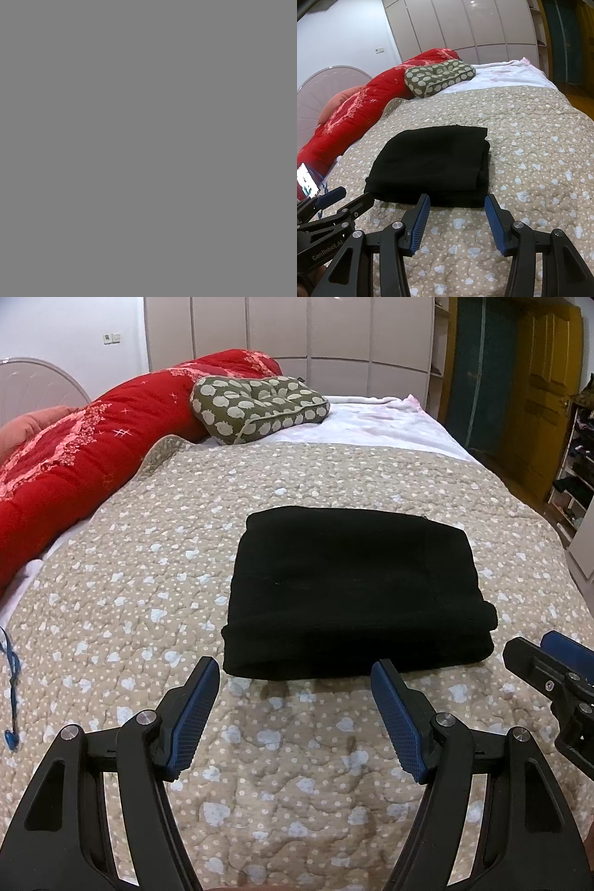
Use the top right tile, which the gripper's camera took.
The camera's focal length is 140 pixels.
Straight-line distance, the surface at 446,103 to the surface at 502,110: 0.227 meters.
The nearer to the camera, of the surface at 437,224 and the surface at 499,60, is the surface at 437,224.
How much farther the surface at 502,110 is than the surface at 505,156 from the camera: 0.122 meters.
